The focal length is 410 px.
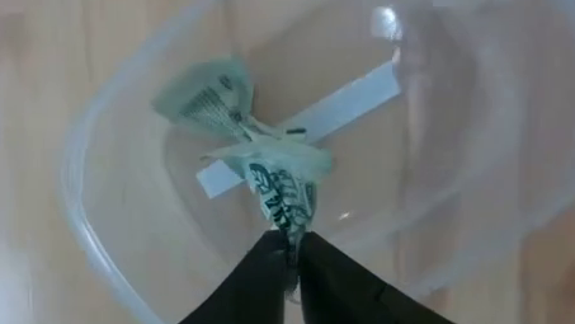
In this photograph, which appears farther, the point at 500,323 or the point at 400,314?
the point at 500,323

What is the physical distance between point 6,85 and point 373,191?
0.155 metres

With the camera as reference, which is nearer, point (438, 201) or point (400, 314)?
point (400, 314)

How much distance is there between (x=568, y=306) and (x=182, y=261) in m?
0.148

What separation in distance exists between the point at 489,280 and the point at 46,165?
18.4cm

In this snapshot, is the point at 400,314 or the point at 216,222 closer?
the point at 400,314

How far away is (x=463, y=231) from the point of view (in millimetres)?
155

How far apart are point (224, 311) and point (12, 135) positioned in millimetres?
154

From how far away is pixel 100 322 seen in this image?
178mm

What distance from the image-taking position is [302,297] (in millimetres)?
94

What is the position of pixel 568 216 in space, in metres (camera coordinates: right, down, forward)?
(0.098, 0.019, 0.151)

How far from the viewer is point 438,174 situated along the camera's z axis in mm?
152

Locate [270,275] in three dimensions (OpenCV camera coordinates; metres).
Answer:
(-0.003, 0.022, 0.078)

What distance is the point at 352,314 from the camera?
0.212 feet

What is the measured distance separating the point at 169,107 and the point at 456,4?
0.104m

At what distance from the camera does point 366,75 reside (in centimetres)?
14.8

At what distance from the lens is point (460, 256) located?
0.157 metres

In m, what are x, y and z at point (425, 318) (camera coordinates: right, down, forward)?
(0.021, 0.024, 0.064)

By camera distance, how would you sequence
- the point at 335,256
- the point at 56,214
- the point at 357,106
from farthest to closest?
the point at 56,214, the point at 357,106, the point at 335,256

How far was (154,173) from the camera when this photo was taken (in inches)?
6.40

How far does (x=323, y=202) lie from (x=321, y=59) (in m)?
0.053

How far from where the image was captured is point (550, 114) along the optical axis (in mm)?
146

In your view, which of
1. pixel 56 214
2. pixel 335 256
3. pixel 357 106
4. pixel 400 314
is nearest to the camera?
pixel 400 314
